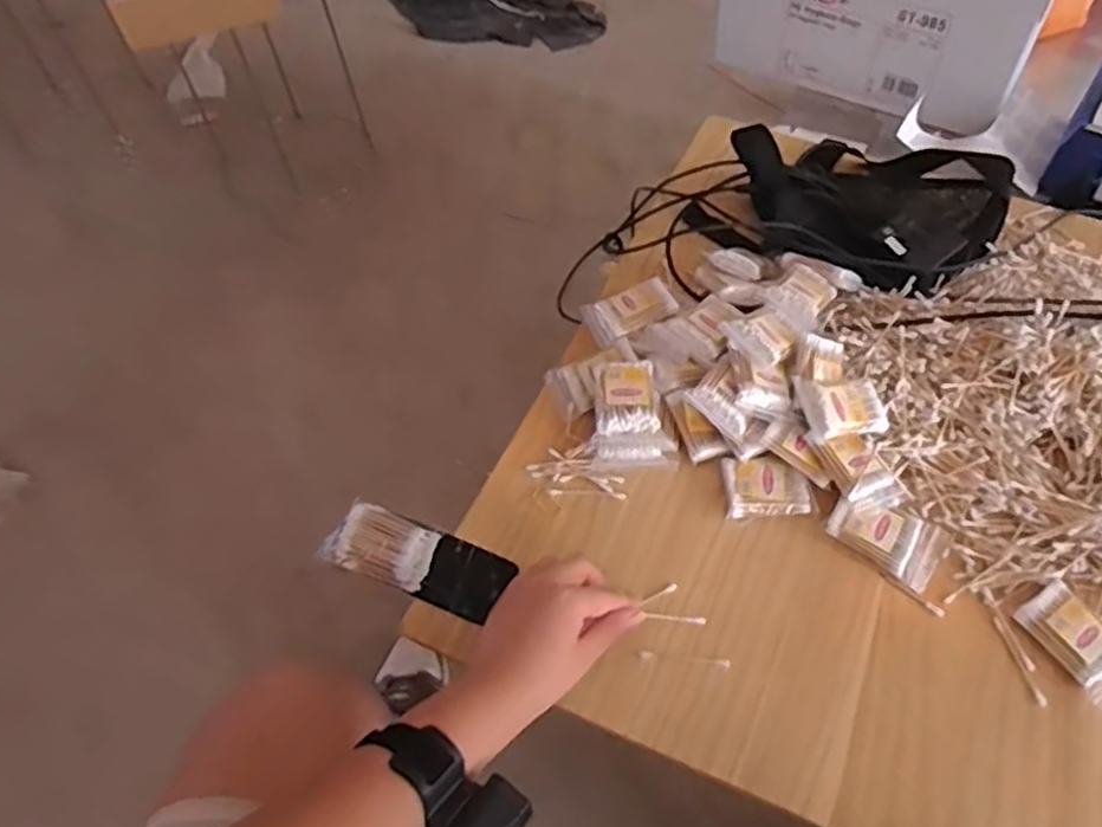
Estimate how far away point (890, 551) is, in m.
0.674
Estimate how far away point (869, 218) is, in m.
0.866
